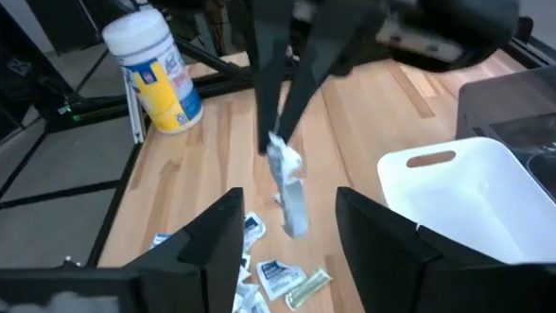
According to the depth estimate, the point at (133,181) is 54.1 cm from the camera.
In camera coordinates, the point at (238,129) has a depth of 58.5 cm.
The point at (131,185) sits 53.4 cm from the camera.
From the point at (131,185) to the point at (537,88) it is 64.2 cm.
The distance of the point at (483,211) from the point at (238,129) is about 40.1 cm.
